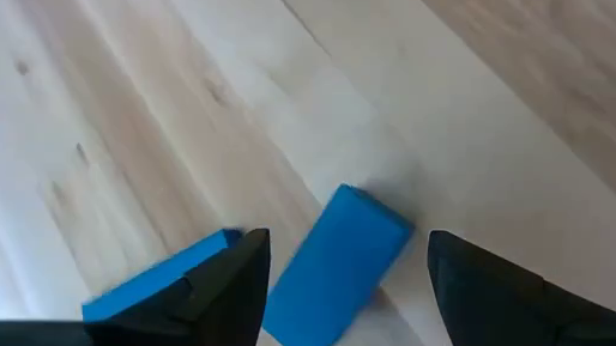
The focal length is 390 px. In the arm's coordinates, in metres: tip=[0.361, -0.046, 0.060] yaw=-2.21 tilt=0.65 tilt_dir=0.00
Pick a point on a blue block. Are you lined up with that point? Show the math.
Blue block: at (337, 274)
Going straight down, the gripper lands at: (374, 246)
Gap right in the picture ≈ -0.013 m
Gap up in the picture ≈ -0.010 m
Picture right, in the arm's axes = (cos(yaw), sin(yaw)) = (cos(-2.21), sin(-2.21)) = (-0.597, -0.803)
Picture up, in the arm's axes = (-sin(yaw), cos(yaw)) = (0.803, -0.597)
Move = gap right * picture right + gap up * picture up = -0.013 * (-0.597, -0.803) + (-0.010) * (0.803, -0.597) = (0.000, 0.016) m
Goal = tip + move = (0.361, -0.046) + (0.000, 0.016) = (0.361, -0.030) m
Length of the move = sqrt(0.000^2 + 0.016^2) = 0.016 m
Lined up (within 0.02 m)? 0.016 < 0.02, so yes
